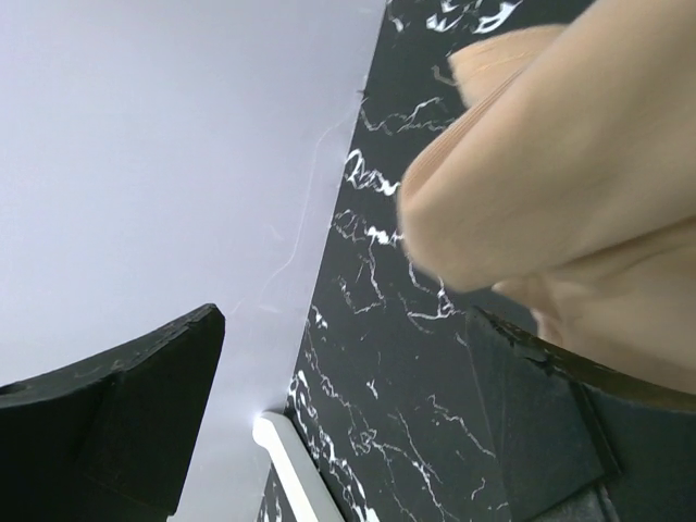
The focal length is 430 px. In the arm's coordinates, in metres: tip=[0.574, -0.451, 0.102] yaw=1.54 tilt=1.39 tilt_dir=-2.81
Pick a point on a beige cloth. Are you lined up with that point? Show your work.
Beige cloth: at (555, 196)
Where the gripper would land if lowered straight down: (510, 335)
Offset right in the image ≈ 0.062 m
Offset up in the image ≈ 0.030 m
Image right, in the arm's axes = (cos(yaw), sin(yaw)) = (cos(1.54), sin(1.54)) = (0.031, 1.000)
Image up, in the arm's axes = (-sin(yaw), cos(yaw)) = (-1.000, 0.031)
Move = offset right × image right + offset up × image up = 0.062 × (0.031, 1.000) + 0.030 × (-1.000, 0.031) = (-0.028, 0.063) m
Target = tip + move = (0.574, -0.451) + (-0.028, 0.063) = (0.546, -0.388) m
Distance to move = √((-0.028)² + 0.063²) = 0.069 m
Lined up (within 0.02 m)? 0.069 ≥ 0.02, so no
